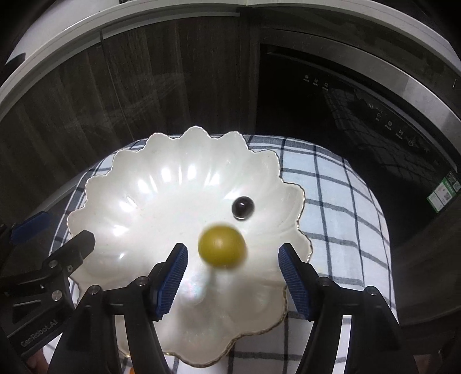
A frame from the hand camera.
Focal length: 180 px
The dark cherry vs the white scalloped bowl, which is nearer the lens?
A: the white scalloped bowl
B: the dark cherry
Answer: B
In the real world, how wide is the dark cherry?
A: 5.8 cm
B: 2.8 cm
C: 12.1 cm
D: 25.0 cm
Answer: B
